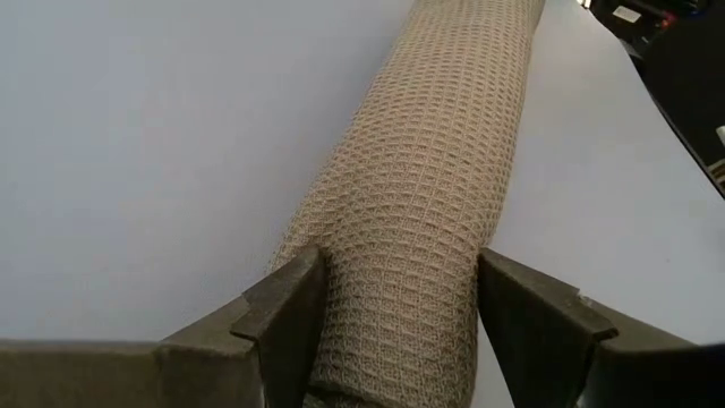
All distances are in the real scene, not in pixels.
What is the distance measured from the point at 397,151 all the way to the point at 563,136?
0.158m

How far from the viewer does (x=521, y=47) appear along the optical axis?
0.158m

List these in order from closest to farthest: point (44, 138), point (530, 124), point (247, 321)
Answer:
1. point (247, 321)
2. point (44, 138)
3. point (530, 124)

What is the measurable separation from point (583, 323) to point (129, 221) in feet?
0.373

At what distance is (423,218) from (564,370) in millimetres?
48

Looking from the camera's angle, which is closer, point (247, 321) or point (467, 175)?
point (247, 321)

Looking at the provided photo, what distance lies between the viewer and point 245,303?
72mm

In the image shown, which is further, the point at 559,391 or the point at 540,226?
the point at 540,226

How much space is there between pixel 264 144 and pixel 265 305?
0.261ft

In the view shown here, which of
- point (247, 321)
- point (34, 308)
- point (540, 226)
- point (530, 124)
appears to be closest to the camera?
point (247, 321)

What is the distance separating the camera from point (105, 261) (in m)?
0.096

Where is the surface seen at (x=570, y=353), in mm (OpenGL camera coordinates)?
(36, -25, -64)

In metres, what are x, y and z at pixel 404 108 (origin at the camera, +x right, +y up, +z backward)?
(0.013, 0.033, -0.121)

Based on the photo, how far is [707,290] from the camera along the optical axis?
191mm

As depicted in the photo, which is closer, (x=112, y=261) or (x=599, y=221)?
(x=112, y=261)

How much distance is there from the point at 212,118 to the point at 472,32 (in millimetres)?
107

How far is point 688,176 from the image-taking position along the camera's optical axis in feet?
0.843

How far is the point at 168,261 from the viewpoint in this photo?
102mm

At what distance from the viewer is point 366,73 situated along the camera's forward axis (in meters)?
0.183

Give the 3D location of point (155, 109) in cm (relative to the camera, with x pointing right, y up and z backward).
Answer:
(-7.3, 3.4, -12.6)

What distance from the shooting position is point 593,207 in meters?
0.193

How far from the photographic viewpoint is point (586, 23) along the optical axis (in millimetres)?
353

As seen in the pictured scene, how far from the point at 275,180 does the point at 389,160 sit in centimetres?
4.3
